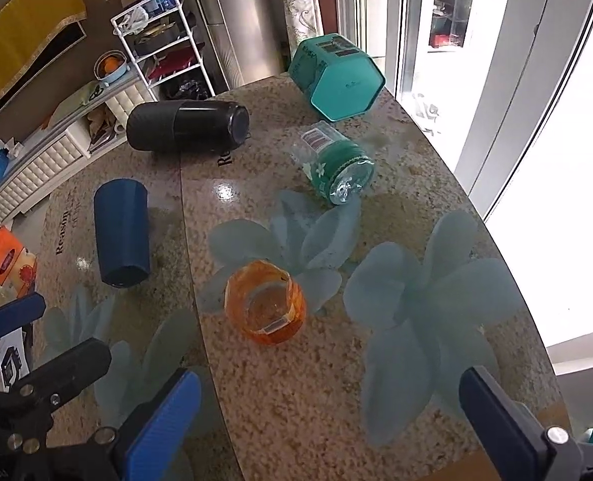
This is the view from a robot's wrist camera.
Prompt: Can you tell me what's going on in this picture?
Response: A robot gripper is reaching over a speckled table with a flower pattern, where several cups and containers in orange, blue, black, green and teal are spread out.

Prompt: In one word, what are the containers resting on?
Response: Table

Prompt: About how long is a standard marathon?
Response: About 42 kilometres

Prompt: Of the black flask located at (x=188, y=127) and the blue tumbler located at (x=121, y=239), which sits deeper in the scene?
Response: The black flask

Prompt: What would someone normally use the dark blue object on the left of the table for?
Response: It looks like a cup, which is normally used for holding drinks.

